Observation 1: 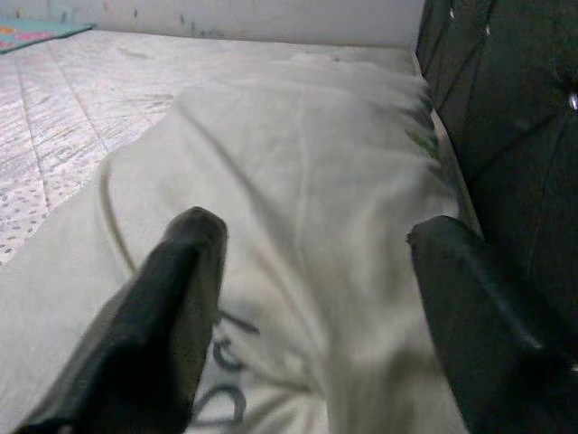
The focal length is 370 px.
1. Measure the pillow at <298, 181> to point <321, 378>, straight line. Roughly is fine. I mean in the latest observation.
Around 13 cm
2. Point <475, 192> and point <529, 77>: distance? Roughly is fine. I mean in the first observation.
Around 15 cm
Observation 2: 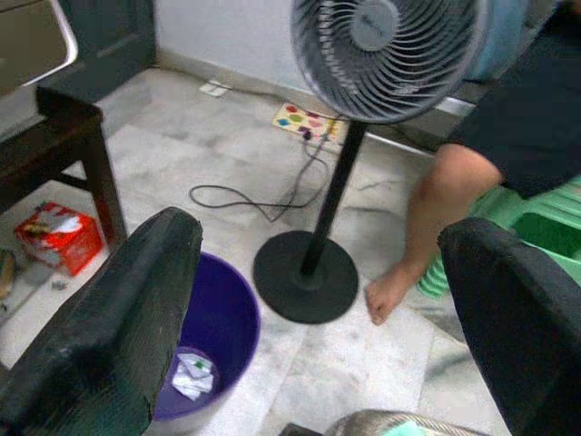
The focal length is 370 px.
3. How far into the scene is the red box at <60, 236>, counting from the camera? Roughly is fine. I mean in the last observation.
Around 84 cm
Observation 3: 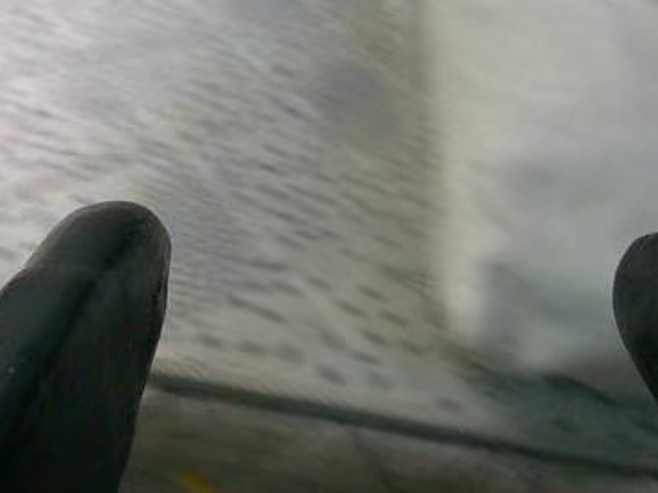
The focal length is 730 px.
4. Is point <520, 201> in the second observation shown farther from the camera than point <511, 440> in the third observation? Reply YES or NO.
YES
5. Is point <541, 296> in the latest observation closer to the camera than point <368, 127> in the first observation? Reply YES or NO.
YES
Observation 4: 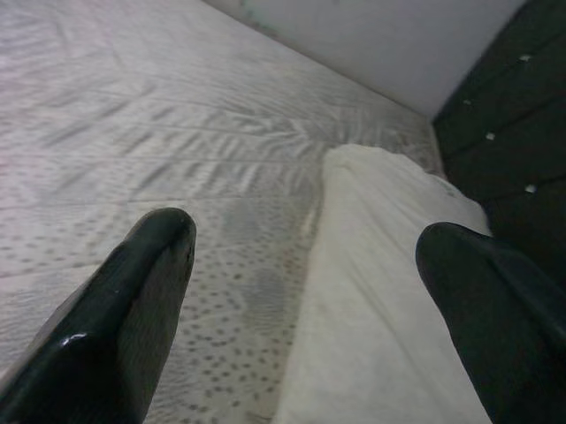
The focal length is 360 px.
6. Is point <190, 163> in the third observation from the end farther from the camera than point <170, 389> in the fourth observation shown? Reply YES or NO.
YES
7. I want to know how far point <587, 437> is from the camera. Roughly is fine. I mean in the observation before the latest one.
Around 32 cm
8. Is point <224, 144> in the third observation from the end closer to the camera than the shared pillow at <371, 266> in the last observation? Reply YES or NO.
NO
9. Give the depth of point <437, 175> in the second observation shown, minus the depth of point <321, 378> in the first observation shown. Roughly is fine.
54 cm
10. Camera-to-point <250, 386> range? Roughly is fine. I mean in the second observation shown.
Around 81 cm
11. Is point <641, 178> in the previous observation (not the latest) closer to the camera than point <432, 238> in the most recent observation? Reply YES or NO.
NO
